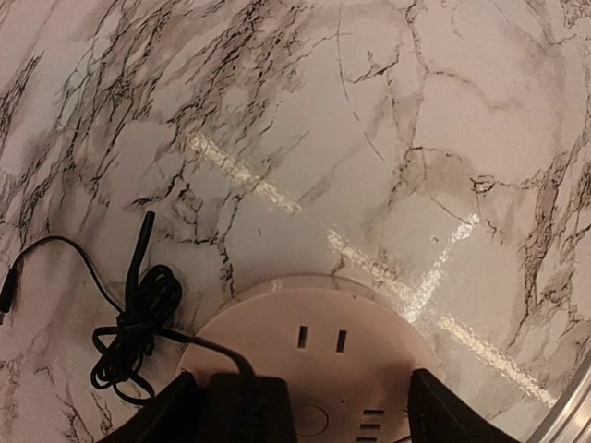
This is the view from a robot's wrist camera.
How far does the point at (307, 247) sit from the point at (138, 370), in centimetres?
10.1 centimetres

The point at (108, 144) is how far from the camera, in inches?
5.0 inches

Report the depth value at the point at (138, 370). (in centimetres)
12.5 centimetres

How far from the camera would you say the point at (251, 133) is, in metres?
0.126 metres

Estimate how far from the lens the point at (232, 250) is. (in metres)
0.126 metres

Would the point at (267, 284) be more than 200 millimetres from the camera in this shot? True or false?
false

